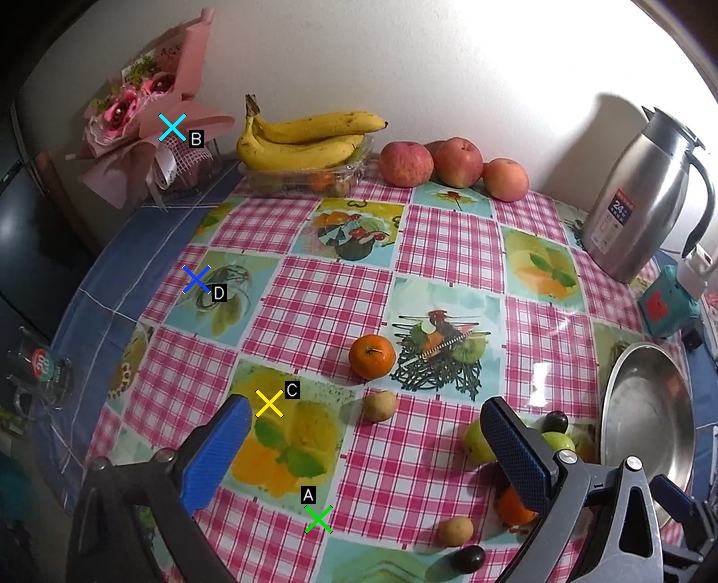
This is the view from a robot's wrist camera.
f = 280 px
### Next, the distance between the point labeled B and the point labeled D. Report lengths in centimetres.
22.3

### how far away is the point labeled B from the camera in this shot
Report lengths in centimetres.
23.7

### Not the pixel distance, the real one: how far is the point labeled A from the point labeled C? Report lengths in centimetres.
10.6

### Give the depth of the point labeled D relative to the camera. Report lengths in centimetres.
29.4

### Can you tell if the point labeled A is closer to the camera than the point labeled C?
Yes

